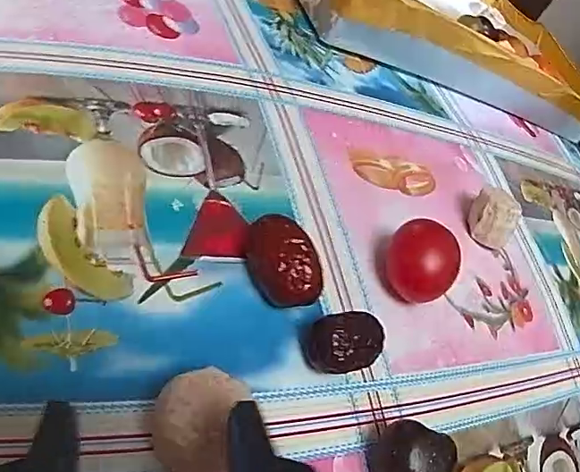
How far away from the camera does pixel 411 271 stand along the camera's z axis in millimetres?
197

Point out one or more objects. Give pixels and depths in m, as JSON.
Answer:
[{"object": "beige round fruit", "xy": [198, 425], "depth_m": 0.128}, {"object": "red tomato", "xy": [424, 260], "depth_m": 0.197}, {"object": "dark round fruit", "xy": [411, 459], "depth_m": 0.150}, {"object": "dark wrinkled fruit", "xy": [344, 342], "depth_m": 0.163}]

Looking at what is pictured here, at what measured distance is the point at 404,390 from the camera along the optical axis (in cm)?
18.5

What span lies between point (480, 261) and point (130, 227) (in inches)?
6.59

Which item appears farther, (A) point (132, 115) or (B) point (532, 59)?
(B) point (532, 59)

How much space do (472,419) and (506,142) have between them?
0.221 meters

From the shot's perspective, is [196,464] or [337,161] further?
[337,161]

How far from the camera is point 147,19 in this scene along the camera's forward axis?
242 millimetres

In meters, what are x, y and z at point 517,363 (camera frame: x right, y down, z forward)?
(0.104, 0.053, 0.227)

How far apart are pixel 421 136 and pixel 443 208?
0.050m

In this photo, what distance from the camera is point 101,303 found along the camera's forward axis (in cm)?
14.8

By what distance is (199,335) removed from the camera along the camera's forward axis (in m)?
0.159

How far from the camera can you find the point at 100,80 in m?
0.200

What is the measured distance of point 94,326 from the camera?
0.143 meters

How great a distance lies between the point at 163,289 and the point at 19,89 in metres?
0.095

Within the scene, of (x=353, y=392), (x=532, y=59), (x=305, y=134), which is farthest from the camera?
(x=532, y=59)

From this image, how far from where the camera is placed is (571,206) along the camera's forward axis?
0.356m

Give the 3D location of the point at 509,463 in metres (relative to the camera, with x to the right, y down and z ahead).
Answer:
(0.091, 0.085, 0.192)
